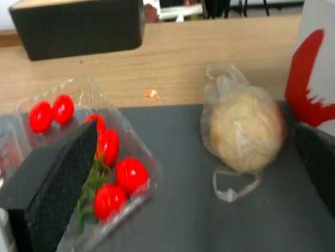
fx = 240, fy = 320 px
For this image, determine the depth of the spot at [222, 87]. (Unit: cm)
26 centimetres

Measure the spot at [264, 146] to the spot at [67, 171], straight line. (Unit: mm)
190 millimetres

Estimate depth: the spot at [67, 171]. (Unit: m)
0.09 metres

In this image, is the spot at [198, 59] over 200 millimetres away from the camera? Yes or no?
yes

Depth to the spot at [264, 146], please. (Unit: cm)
23 centimetres

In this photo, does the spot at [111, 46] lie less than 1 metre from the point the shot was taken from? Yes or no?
yes

